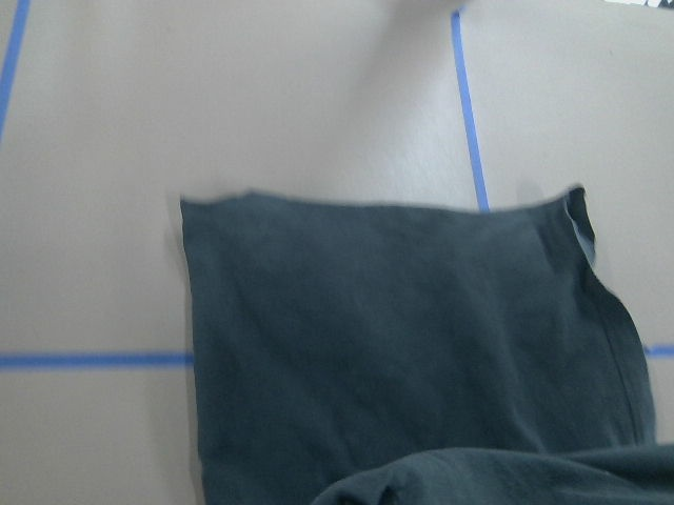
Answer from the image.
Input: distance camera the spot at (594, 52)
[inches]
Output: Around 21.0 inches.
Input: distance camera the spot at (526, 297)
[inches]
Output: Around 15.9 inches.
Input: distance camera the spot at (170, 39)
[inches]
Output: Around 17.2 inches.
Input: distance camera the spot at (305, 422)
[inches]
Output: Around 13.3 inches.
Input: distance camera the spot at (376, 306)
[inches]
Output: Around 14.7 inches.
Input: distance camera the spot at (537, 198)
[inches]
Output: Around 17.9 inches.
